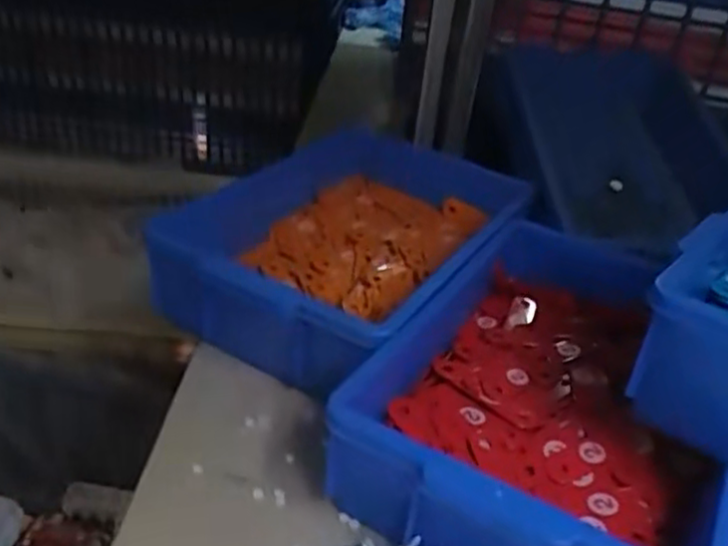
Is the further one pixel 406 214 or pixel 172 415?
pixel 406 214

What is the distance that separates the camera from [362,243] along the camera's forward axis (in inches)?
29.31

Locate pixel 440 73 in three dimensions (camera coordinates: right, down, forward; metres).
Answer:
(0.095, -0.248, 0.887)

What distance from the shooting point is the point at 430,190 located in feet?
2.718

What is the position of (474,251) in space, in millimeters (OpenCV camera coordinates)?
(99, -19, 641)

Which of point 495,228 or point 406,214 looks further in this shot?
point 406,214

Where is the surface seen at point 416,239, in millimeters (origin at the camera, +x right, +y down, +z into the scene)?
(57, -36, 767)

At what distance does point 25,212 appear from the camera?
137.8 centimetres

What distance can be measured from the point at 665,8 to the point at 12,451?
1.209 metres

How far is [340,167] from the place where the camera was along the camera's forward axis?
0.784 metres

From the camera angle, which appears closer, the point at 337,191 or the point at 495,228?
the point at 495,228

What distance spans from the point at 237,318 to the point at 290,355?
0.053 metres

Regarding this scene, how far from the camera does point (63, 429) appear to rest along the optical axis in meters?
1.000

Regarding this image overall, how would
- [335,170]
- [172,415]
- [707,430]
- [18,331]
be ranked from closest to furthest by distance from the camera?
[707,430], [172,415], [335,170], [18,331]

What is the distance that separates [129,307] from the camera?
1053mm

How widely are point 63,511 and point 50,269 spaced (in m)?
0.364

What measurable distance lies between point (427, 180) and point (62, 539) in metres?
0.684

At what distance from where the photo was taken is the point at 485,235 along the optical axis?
0.664m

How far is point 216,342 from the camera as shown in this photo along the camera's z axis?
2.025 feet

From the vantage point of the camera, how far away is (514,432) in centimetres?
51.6

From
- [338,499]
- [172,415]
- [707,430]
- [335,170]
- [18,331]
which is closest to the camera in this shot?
[707,430]

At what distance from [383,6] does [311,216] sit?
1.066 m

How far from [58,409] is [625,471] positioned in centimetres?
77.9
